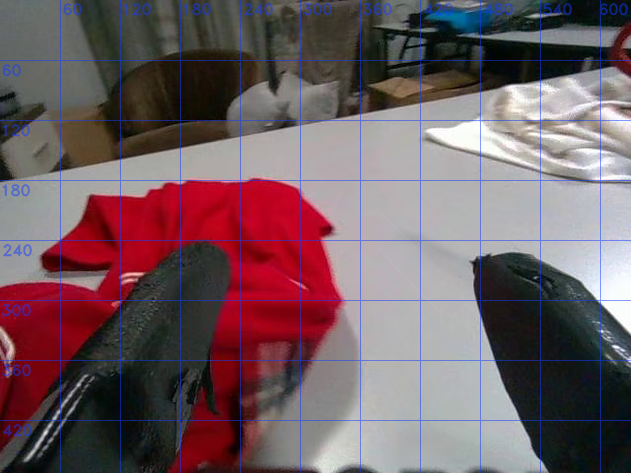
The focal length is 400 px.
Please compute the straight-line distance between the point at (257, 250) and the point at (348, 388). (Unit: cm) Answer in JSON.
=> {"estimate_cm": 13.7}
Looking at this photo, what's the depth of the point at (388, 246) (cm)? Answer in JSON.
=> {"estimate_cm": 37.0}
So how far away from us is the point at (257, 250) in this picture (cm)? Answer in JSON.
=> {"estimate_cm": 33.3}
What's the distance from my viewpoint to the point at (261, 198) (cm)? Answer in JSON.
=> {"estimate_cm": 42.1}
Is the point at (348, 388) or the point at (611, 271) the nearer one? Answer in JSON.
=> {"estimate": "point at (348, 388)"}
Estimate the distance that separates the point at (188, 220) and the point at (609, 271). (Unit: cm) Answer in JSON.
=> {"estimate_cm": 34.7}
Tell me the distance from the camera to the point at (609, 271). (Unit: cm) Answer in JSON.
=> {"estimate_cm": 31.1}
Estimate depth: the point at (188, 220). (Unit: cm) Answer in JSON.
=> {"estimate_cm": 35.8}
